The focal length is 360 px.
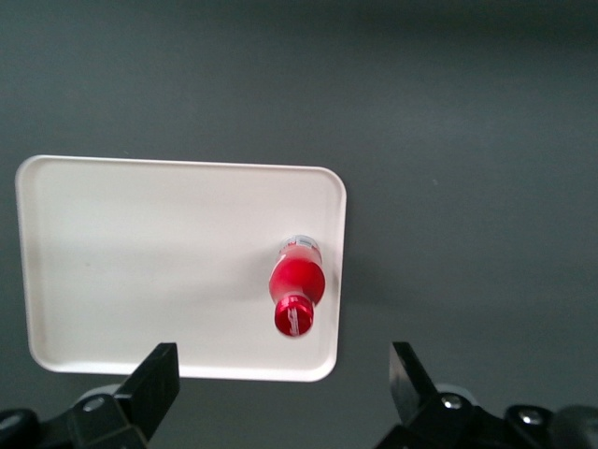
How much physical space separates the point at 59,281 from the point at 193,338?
0.582 feet

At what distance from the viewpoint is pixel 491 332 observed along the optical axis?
0.459 m

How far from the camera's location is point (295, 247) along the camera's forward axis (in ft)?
1.263

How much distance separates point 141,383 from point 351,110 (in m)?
0.368

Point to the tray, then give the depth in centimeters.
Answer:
(140, 253), 43.3 centimeters

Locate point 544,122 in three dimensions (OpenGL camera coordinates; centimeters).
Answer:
(28.4, 12.1, -42.0)

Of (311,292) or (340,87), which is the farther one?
(340,87)

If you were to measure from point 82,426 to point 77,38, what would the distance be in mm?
445

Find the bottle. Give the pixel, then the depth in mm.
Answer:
(297, 286), 292 mm

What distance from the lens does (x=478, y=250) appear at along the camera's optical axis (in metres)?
0.442

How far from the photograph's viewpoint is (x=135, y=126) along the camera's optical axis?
0.410 meters

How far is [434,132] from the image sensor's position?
0.419m

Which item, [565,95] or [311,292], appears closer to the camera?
[311,292]

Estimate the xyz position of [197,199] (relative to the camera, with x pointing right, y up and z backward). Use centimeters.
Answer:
(-12.4, 3.0, -42.4)

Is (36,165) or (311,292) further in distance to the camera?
(36,165)

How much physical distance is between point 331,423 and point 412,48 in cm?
47.5

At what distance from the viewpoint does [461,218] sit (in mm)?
435

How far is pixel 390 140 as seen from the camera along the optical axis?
0.419 metres

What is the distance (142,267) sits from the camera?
43.5cm
